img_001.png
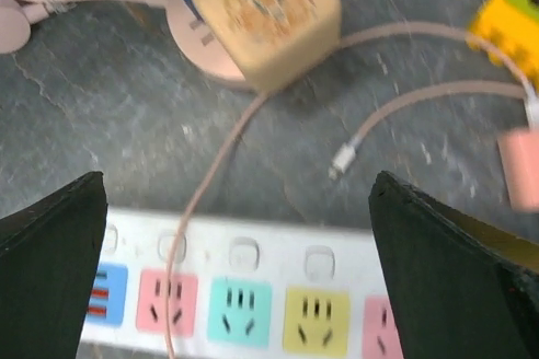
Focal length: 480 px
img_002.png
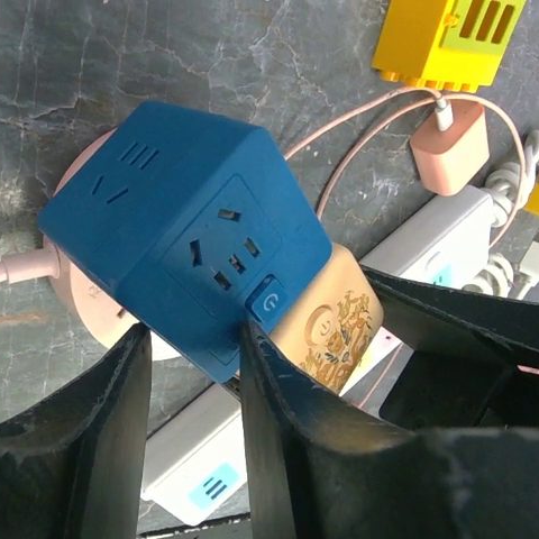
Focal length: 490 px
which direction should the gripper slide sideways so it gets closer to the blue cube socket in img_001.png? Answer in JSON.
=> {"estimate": "left"}
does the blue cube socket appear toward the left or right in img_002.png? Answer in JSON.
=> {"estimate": "left"}
